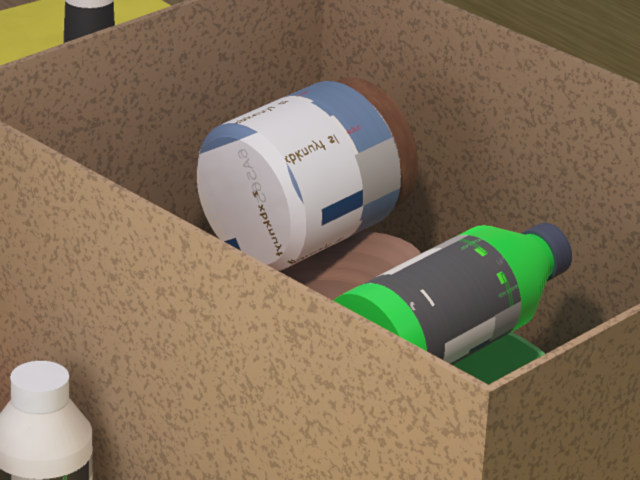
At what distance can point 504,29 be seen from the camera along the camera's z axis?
141.7cm

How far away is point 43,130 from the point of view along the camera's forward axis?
1385 millimetres

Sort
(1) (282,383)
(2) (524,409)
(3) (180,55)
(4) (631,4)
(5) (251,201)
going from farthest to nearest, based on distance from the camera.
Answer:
(4) (631,4)
(3) (180,55)
(5) (251,201)
(1) (282,383)
(2) (524,409)

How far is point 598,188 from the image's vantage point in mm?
1402

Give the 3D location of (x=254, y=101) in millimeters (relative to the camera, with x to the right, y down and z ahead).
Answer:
(-40, -85, 1506)

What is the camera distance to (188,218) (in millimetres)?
1503

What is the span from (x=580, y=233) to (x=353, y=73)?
19.0cm

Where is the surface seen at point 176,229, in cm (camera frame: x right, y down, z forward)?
(-7.0, -0.5, 120.2)

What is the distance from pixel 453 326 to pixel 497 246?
60 millimetres

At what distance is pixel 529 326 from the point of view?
1.48 metres

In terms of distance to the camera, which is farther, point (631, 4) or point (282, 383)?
point (631, 4)

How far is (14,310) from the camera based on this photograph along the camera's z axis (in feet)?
4.37

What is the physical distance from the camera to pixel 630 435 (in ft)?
3.88

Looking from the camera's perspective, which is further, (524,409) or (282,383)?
(282,383)

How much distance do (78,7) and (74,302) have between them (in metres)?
0.23

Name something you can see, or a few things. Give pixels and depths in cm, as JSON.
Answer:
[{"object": "jar", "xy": [307, 170], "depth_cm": 133.6}]

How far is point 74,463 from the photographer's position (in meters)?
1.28

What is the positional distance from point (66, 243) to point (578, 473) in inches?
11.76
